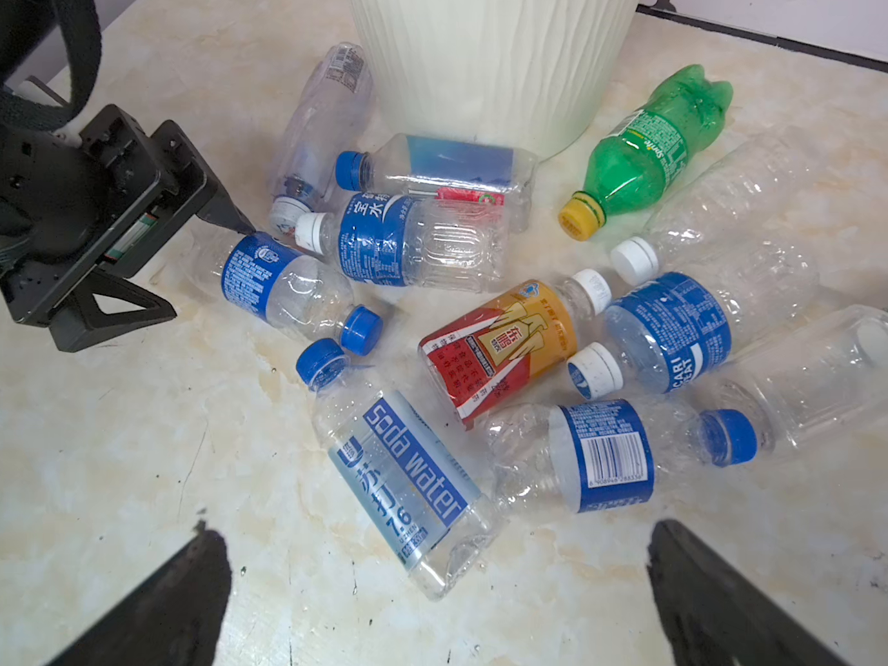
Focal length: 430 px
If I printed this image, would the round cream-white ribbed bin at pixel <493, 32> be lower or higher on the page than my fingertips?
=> higher
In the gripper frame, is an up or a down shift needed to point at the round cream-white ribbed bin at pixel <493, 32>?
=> up
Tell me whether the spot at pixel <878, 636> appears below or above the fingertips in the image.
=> below
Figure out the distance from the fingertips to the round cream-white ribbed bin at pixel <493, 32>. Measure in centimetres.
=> 27.0
